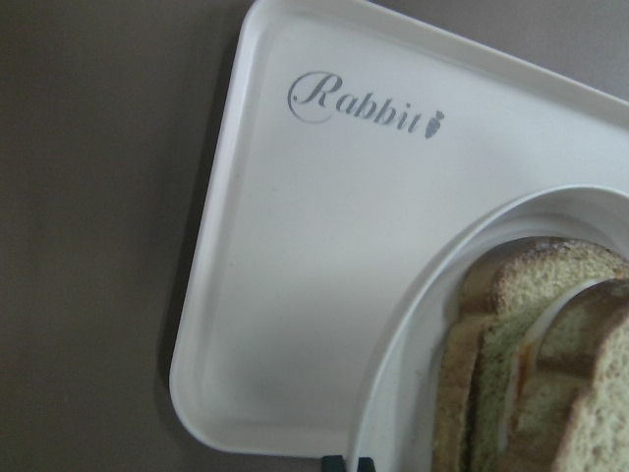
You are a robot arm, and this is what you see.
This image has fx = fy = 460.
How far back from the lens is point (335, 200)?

24.0 cm

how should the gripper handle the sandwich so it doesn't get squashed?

grip gently, low force

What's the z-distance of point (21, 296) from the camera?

19.9 cm

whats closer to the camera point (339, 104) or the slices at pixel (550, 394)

the slices at pixel (550, 394)

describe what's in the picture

A white tray with "Rabbit" printed on it sits on a brownish-grey surface, with a white bowl or plate holding a sandwich on brown-crusted bread at the lower right.

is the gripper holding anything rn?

can't tell, no gripper clearly visible

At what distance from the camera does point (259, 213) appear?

22.9 cm

